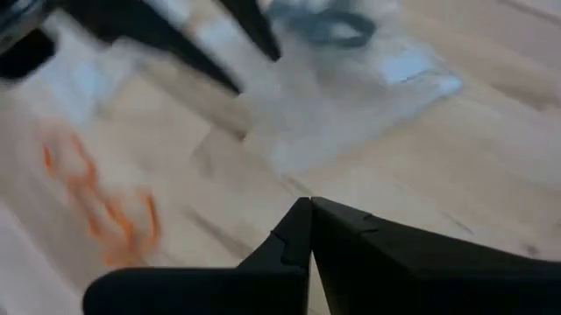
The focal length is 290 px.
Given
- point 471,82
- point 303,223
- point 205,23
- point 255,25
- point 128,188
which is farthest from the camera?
point 205,23

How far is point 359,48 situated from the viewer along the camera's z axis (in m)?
0.24

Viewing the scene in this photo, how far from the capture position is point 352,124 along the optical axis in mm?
220

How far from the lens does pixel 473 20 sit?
22.6 cm

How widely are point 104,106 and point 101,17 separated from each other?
0.18m

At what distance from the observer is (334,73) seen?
0.772ft

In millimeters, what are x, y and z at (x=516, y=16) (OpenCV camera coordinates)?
(184, -112, 221)

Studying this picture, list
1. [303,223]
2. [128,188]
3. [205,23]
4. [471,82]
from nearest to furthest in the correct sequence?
[303,223] < [471,82] < [128,188] < [205,23]

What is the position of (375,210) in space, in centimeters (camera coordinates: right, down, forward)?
(6.6, 3.6, 19.9)

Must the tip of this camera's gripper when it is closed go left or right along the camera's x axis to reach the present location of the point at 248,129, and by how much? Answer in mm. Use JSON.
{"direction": "left", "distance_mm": 38}

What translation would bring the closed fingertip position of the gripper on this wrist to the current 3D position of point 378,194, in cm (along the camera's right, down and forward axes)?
(5.8, 0.7, 9.3)

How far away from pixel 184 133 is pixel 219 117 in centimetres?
3.4

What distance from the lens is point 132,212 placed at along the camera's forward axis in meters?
0.23

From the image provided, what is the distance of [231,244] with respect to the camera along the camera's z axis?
211 millimetres

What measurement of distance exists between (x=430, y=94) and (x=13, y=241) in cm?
36.9

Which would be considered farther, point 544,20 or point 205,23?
point 205,23

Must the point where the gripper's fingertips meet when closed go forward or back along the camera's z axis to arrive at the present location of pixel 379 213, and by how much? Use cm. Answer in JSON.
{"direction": "forward", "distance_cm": 8.9}

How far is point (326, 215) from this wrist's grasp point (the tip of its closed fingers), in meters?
0.02

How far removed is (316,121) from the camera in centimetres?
22.7

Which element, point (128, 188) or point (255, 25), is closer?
point (255, 25)

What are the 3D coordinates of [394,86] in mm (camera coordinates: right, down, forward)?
(89, -57, 223)

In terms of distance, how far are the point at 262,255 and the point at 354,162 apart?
6.31 inches

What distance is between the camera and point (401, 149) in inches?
8.19

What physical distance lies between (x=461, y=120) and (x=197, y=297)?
22.6cm

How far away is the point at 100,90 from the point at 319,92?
0.697ft

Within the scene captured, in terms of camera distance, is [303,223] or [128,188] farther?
[128,188]

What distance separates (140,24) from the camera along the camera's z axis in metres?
0.12
